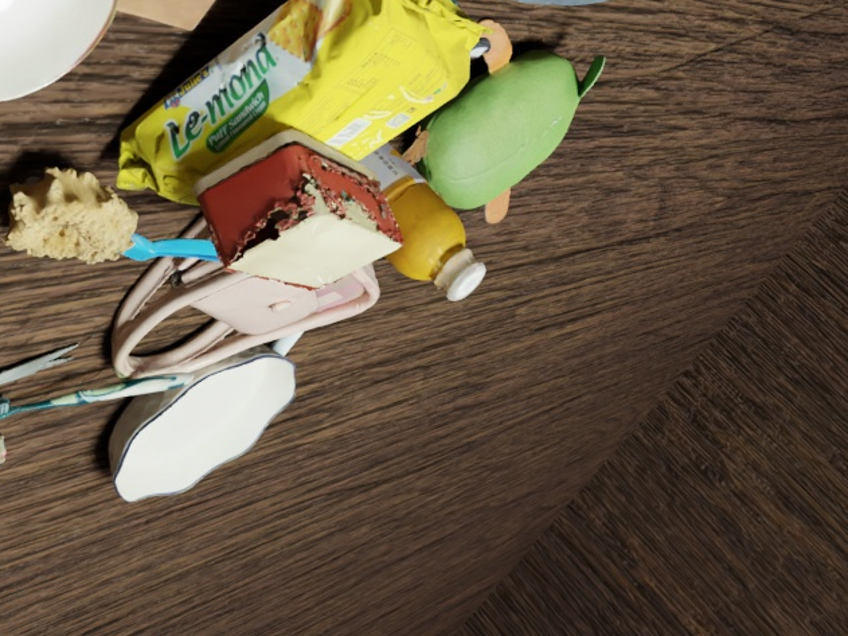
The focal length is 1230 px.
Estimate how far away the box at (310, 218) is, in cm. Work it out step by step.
Edge pixels: (219, 261), (378, 182)
Real size ≈ 12.4 cm
Apparent size = sqrt((378 - 219)^2 + (261 - 182)^2) = 178 px
Depth = focal length * real size / apparent size = 1230 * 12.4 / 178 = 85.7 cm
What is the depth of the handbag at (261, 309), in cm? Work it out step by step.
Edge pixels: (113, 321), (380, 292)
Real size ≈ 23.0 cm
Apparent size = sqrt((380 - 113)^2 + (321 - 292)^2) = 269 px
Depth = focal length * real size / apparent size = 1230 * 23.0 / 269 = 105.2 cm
